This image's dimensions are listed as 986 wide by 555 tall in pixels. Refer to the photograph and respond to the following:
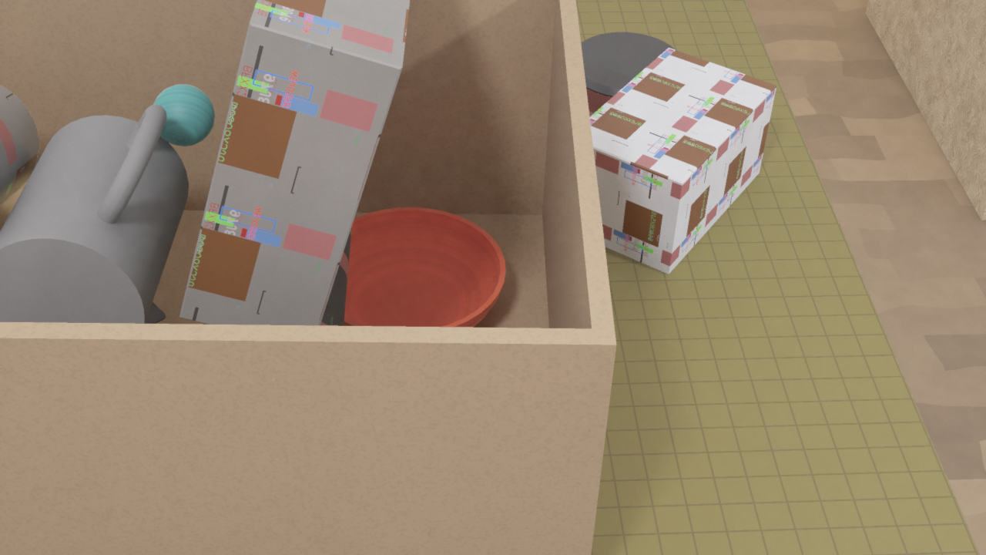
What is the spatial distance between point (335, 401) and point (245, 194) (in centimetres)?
9.4

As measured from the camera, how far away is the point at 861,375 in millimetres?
709

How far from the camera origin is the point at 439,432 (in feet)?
1.670

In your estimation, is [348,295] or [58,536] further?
[348,295]

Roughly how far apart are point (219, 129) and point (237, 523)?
29.6 centimetres

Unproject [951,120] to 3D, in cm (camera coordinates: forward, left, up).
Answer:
(190.7, -68.9, 23.5)

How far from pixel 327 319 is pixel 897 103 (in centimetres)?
162.0

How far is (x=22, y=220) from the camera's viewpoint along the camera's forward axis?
572 millimetres

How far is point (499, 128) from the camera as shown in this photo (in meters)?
0.763

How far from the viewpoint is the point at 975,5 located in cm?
181.8

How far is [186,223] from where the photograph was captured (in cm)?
79.2

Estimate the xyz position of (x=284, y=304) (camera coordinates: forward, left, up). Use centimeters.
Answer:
(55.2, 9.0, -1.2)

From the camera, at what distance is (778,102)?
918mm

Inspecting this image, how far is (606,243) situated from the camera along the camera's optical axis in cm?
78.5

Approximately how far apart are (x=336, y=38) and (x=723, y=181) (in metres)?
0.366

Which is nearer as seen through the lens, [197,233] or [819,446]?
[819,446]

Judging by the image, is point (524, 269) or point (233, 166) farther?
point (524, 269)
